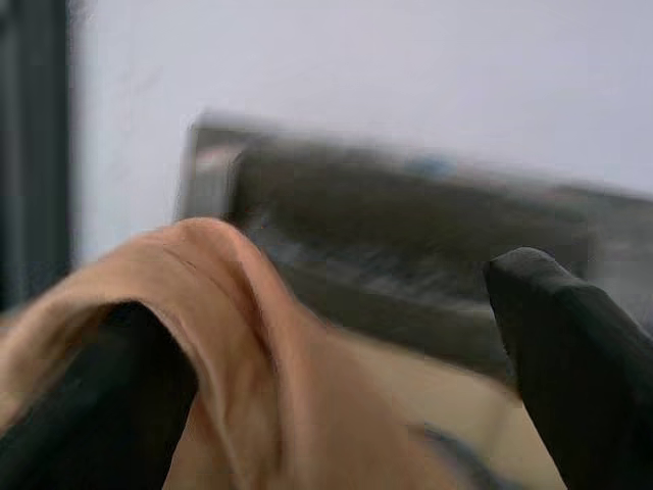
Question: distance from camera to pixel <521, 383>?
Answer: roughly 8.5 cm

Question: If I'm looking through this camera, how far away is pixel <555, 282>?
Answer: roughly 7.4 cm

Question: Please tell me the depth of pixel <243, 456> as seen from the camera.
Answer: roughly 7.6 cm

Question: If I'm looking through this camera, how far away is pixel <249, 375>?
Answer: roughly 7.7 cm

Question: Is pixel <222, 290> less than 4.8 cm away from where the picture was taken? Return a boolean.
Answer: false

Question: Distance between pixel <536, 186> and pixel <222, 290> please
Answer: roughly 30.7 cm

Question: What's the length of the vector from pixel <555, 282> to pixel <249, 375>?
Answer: roughly 5.9 cm

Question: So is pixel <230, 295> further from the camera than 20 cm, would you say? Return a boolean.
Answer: false

